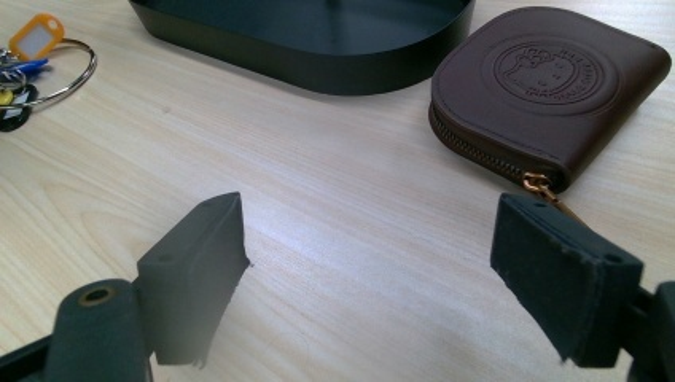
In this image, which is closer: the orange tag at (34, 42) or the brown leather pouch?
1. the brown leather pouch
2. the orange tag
1. the brown leather pouch
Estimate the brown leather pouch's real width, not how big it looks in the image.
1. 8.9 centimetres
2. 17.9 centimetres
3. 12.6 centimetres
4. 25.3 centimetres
1. 8.9 centimetres
